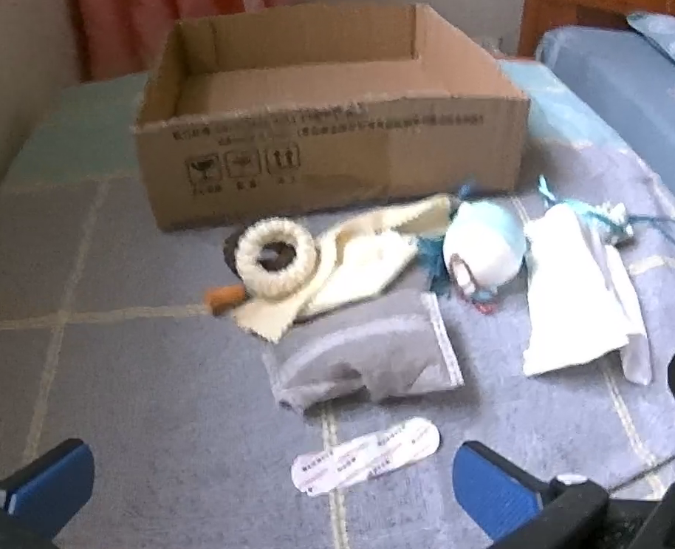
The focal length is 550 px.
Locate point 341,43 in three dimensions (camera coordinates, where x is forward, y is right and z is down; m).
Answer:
(0.527, 0.008, -0.234)

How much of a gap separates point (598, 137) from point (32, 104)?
59.6cm

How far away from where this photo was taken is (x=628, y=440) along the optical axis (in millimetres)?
240

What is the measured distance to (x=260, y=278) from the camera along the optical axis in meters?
0.295

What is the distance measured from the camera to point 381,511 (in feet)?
0.713

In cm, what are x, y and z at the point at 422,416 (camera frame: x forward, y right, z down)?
(25.3, 4.1, 6.6)

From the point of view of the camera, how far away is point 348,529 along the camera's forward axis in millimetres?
211

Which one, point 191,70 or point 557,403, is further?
point 191,70

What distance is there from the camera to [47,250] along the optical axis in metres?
0.341

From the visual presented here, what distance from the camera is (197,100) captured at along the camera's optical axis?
47.1 cm

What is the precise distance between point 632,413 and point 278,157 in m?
0.249

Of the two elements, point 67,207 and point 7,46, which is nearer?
point 67,207

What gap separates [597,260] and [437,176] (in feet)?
0.397

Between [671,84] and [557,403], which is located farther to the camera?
[671,84]

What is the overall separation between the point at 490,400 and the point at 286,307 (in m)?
0.116

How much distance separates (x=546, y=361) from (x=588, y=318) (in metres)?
0.031

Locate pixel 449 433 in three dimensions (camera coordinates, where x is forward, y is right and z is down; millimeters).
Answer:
(246, 53, 73)

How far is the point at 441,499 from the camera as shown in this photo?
0.221 m

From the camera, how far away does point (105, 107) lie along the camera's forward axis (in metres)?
0.497

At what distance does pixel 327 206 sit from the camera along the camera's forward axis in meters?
0.361

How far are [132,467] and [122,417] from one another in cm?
3.0

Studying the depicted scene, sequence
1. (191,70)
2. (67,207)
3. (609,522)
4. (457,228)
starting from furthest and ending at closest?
(191,70), (67,207), (457,228), (609,522)

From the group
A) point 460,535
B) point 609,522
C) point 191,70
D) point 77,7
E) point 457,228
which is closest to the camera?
point 609,522
